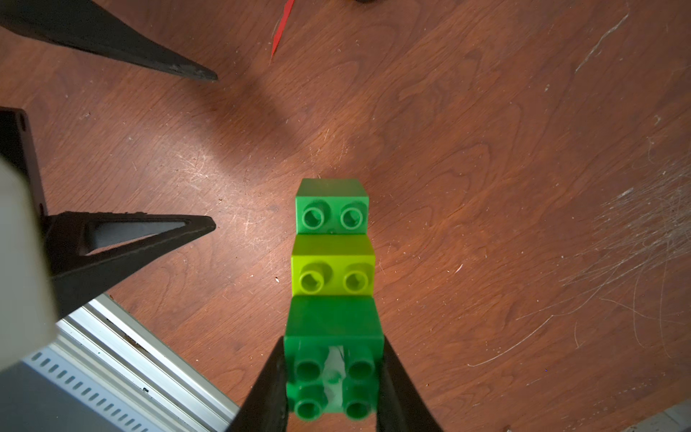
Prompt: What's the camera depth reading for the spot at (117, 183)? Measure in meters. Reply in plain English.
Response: The z-distance from the camera to the spot at (117, 183) is 0.228 m.

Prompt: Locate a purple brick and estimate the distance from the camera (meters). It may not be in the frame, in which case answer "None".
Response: None

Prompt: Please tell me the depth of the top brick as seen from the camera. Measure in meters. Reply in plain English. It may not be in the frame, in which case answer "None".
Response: Relative to the camera, the top brick sits at a depth of 0.082 m.

